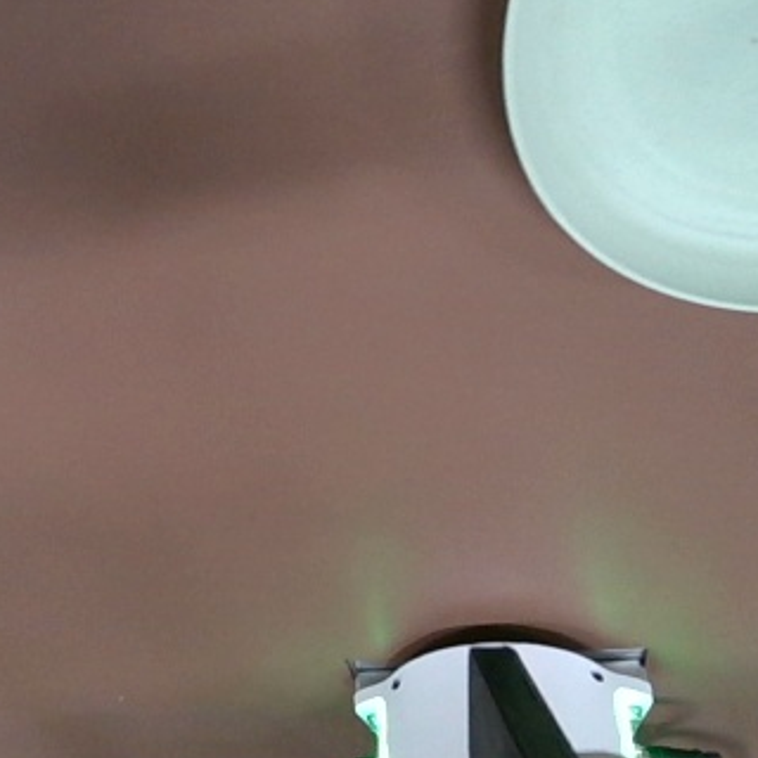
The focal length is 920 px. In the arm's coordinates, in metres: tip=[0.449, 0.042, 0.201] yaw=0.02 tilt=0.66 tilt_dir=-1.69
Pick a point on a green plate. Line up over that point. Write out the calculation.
Green plate: pixel (754, 46)
Spot straight below the gripper: (283, 91)
Offset right in the image ~ 0.144 m
Offset up in the image ~ 0.025 m
Image right, in the arm's axes = (cos(yaw), sin(yaw)) = (cos(0.02), sin(0.02)) = (1.000, 0.020)
Image up, in the arm's axes = (-sin(yaw), cos(yaw)) = (-0.020, 1.000)
Move = offset right * image right + offset up * image up = 0.144 * (1.000, 0.020) + 0.025 * (-0.020, 1.000) = (0.143, 0.028) m
Goal = tip + move = (0.449, 0.042) + (0.143, 0.028) = (0.592, 0.070) m
Distance to move = sqrt(0.143**2 + 0.028**2) = 0.146 m
Lined up before moving (within 0.02 m)? 0.146 >= 0.02, so no
